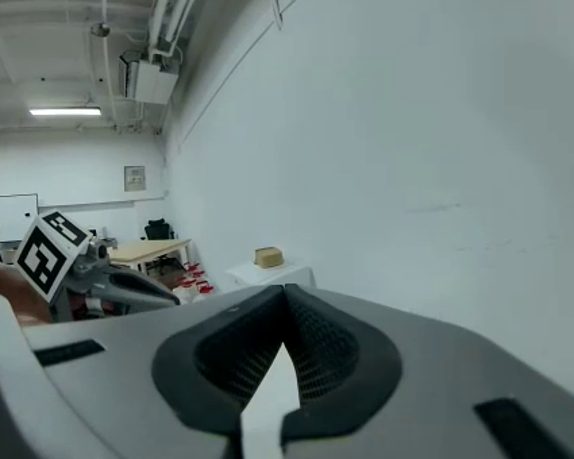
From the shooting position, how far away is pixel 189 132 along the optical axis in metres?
2.411

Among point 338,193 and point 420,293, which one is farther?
point 338,193

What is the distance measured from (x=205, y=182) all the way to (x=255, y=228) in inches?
42.16

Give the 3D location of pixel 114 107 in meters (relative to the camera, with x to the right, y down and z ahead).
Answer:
(-3.398, -2.165, 2.738)

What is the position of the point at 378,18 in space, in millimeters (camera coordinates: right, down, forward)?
(339, -727, 440)

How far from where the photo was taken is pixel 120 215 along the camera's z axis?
3.978 m

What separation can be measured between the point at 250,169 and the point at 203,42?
87.28 inches

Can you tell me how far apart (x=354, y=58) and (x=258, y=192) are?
889 millimetres

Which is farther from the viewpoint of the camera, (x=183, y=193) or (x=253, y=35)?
(x=183, y=193)

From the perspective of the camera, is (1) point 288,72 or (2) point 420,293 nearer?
(2) point 420,293

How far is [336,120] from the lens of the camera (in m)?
0.700

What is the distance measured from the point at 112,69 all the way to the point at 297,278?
4.183m

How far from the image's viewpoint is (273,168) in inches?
42.30

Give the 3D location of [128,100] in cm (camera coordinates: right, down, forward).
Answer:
(-313.8, -234.0, 283.2)

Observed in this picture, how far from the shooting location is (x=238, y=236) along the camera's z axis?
156.1 centimetres

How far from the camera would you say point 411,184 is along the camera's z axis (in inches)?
21.59

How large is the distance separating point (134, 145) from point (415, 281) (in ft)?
18.915

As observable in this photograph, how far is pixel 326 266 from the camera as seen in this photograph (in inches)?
35.26

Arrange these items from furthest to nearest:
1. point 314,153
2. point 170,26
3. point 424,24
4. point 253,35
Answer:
point 170,26 > point 253,35 > point 314,153 > point 424,24

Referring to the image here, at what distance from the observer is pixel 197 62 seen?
6.561 ft

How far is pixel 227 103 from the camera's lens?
141.0 centimetres

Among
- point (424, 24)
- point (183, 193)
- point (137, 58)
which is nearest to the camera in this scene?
point (424, 24)

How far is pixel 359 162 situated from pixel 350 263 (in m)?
0.389
